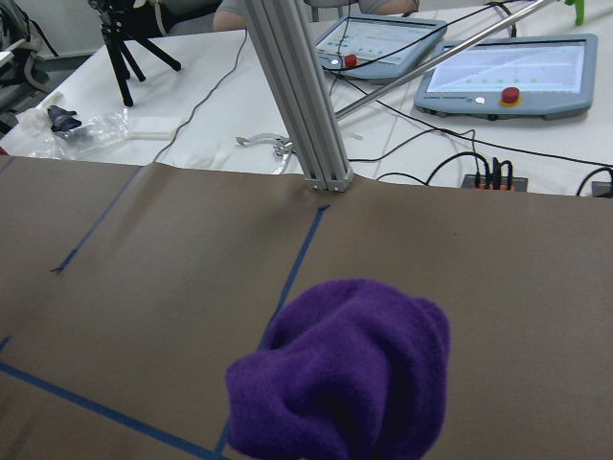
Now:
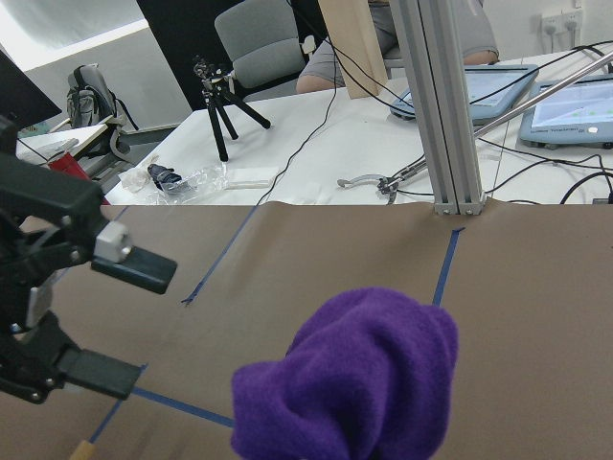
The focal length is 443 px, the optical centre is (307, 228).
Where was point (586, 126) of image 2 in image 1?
[475, 96]
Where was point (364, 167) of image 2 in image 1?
[266, 123]
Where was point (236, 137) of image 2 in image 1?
[143, 79]
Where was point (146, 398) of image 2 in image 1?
[6, 373]
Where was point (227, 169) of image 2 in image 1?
[128, 116]
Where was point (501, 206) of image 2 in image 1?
[366, 184]
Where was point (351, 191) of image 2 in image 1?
[248, 150]
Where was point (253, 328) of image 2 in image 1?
[117, 302]
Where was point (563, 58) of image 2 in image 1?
[473, 15]
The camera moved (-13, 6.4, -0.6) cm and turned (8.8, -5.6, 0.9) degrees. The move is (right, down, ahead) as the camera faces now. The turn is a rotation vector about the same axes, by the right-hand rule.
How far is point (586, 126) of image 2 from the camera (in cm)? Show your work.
Match in image 1: (475, 96)
Lens distortion: small
Corrected for the turn = (475, 96) rotated by (-8.8, 5.6, -0.9) degrees = (518, 161)
Disparity in x = 518 - 586 = -68 px
Pixels from centre = 518 - 307 = 211 px
Depth = (focal length * move right - pixels from centre * move ahead) / disparity = (443 * (-13) - 211 * (-0.6)) / (-68) = (-5759 - (-126.6)) / (-68) = -5632.4 / (-68) = 82.8 cm
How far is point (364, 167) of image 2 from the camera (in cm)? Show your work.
Match in image 1: (266, 123)
Lens distortion: small
Corrected for the turn = (266, 123) rotated by (-8.8, 5.6, -0.9) degrees = (309, 194)
Disparity in x = 309 - 364 = -55 px
Pixels from centre = 309 - 307 = 2 px
Depth = (focal length * move right - pixels from centre * move ahead) / disparity = (443 * (-13) - 2 * (-0.6)) / (-55) = (-5759 - (-1.2)) / (-55) = -5757.8 / (-55) = 104.7 cm
